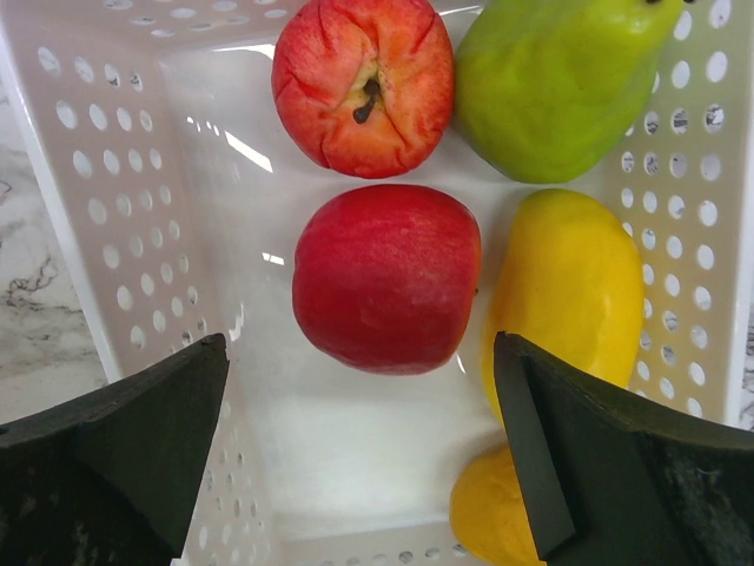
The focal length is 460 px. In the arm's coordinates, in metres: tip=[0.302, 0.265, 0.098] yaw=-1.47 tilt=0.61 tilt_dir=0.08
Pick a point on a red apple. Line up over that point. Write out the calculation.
Red apple: at (362, 67)
Where the gripper would land: (363, 335)
Offset right in the image ~ 0.003 m
Offset up in the image ~ 0.086 m
Image right, in the arm's axes = (cos(yaw), sin(yaw)) = (cos(-1.47), sin(-1.47)) = (0.101, -0.995)
Image up, in the arm's axes = (-sin(yaw), cos(yaw)) = (0.995, 0.101)
Move = offset right * image right + offset up * image up = 0.003 * (0.101, -0.995) + 0.086 * (0.995, 0.101) = (0.086, 0.006) m
Target = tip + move = (0.302, 0.265) + (0.086, 0.006) = (0.388, 0.271) m
Length of the move = sqrt(0.086**2 + 0.006**2) = 0.086 m
Lined up before the move (within 0.02 m)? 0.086 >= 0.02, so no
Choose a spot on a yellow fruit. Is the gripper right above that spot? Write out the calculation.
Yellow fruit: at (569, 291)
Where the gripper would land: (363, 335)
Offset right in the image ~ 0.078 m
Offset up in the image ~ 0.008 m
Image right, in the arm's axes = (cos(yaw), sin(yaw)) = (cos(-1.47), sin(-1.47)) = (0.101, -0.995)
Image up, in the arm's axes = (-sin(yaw), cos(yaw)) = (0.995, 0.101)
Move = offset right * image right + offset up * image up = 0.078 * (0.101, -0.995) + 0.008 * (0.995, 0.101) = (0.016, -0.077) m
Target = tip + move = (0.302, 0.265) + (0.016, -0.077) = (0.318, 0.188) m
Length of the move = sqrt(0.016**2 + (-0.077)**2) = 0.079 m
Lined up (within 0.02 m)? 0.079 >= 0.02, so no
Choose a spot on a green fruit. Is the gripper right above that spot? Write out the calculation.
Green fruit: at (556, 73)
Where the gripper would land: (363, 335)
Offset right in the image ~ 0.059 m
Offset up in the image ~ 0.082 m
Image right, in the arm's axes = (cos(yaw), sin(yaw)) = (cos(-1.47), sin(-1.47)) = (0.101, -0.995)
Image up, in the arm's axes = (-sin(yaw), cos(yaw)) = (0.995, 0.101)
Move = offset right * image right + offset up * image up = 0.059 * (0.101, -0.995) + 0.082 * (0.995, 0.101) = (0.088, -0.050) m
Target = tip + move = (0.302, 0.265) + (0.088, -0.050) = (0.390, 0.215) m
Length of the move = sqrt(0.088**2 + (-0.050)**2) = 0.101 m
Lined up (within 0.02 m)? 0.101 >= 0.02, so no
